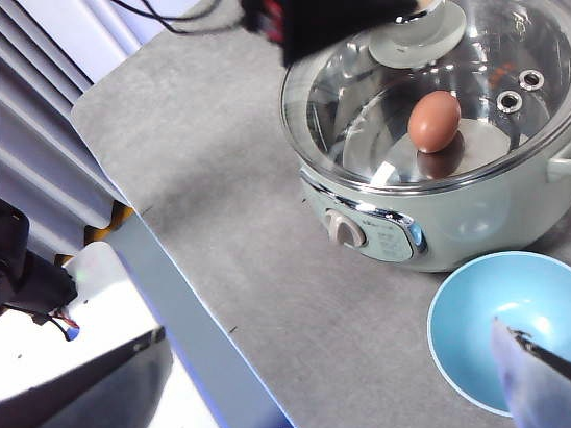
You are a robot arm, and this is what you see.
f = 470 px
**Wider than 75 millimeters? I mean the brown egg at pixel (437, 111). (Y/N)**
N.

